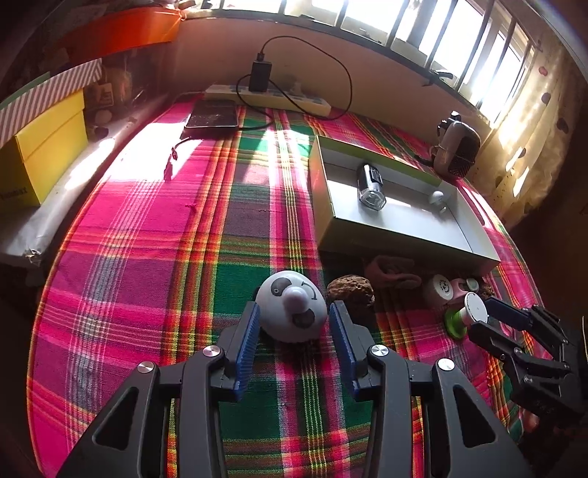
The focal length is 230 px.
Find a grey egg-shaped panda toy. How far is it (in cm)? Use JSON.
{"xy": [293, 307], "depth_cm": 11.8}
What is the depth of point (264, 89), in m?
0.372
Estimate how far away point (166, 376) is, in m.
0.063
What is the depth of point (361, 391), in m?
0.064
